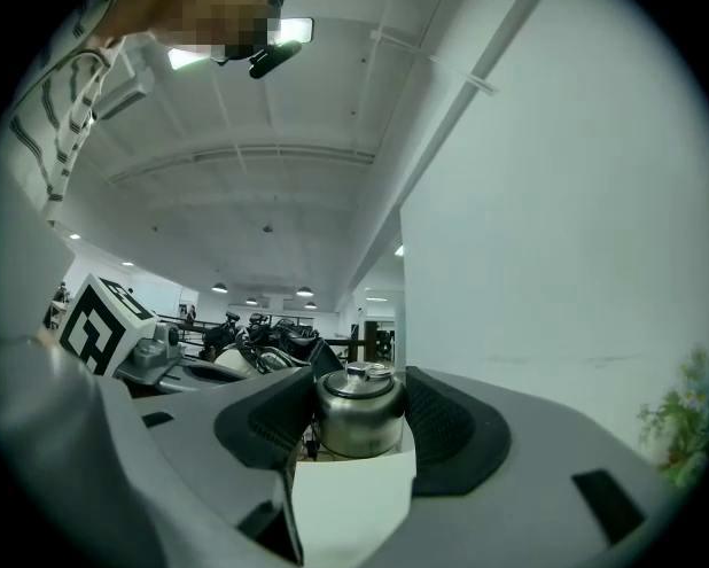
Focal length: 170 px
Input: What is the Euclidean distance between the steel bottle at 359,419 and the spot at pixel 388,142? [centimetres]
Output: roughly 225.0 centimetres
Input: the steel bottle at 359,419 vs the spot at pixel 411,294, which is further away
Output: the spot at pixel 411,294
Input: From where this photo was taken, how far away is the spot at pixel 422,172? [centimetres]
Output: roughly 99.7 centimetres
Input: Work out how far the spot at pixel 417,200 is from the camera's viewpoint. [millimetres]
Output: roughly 1087 millimetres
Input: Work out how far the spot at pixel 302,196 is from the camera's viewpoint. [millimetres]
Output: roughly 3138 millimetres
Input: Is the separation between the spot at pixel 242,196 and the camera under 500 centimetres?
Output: yes
